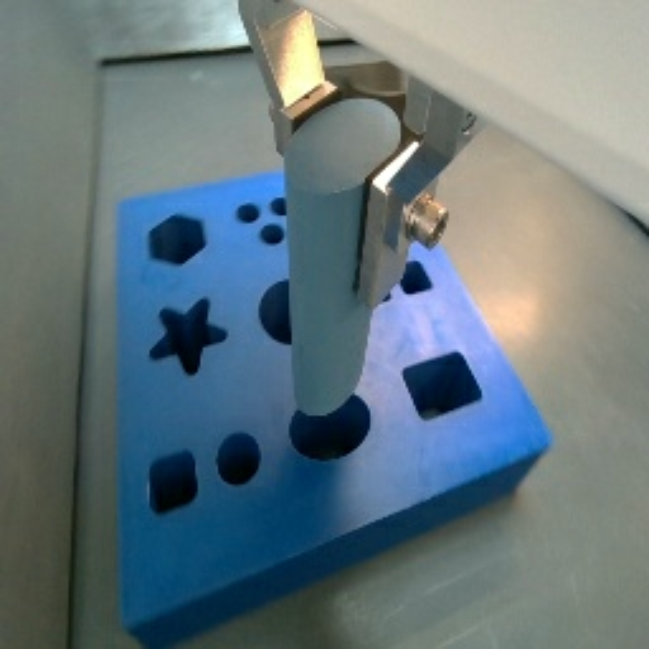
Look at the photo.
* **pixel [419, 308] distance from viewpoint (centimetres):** 26.8
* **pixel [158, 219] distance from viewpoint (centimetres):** 29.7
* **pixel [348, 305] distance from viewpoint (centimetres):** 14.4
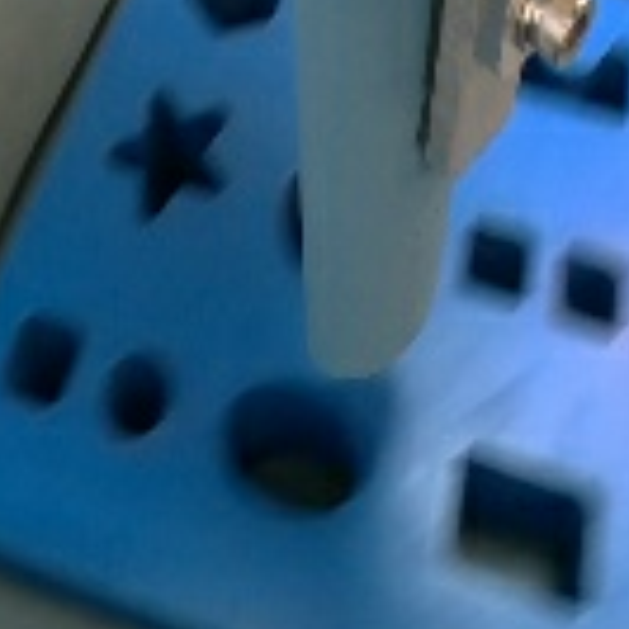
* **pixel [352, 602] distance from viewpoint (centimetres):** 21.7
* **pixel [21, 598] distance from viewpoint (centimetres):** 26.8
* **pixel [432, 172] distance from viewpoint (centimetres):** 14.7
